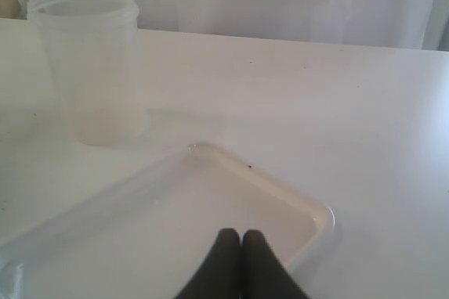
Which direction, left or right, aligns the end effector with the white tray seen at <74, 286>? left
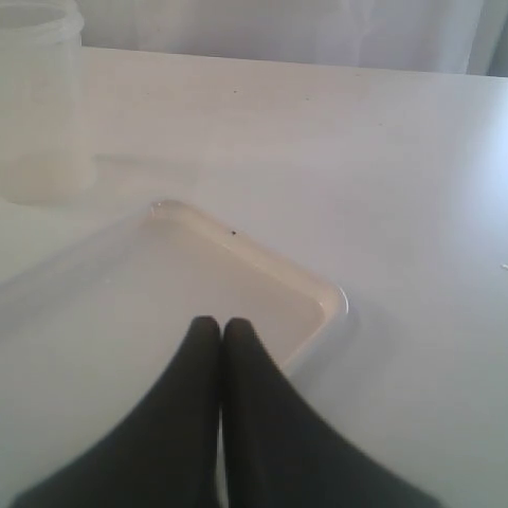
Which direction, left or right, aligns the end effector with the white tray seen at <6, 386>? left
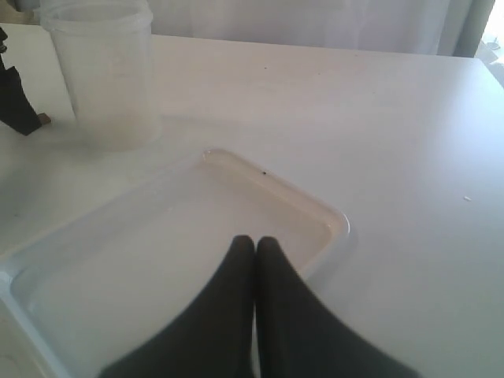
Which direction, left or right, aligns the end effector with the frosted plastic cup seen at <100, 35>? left
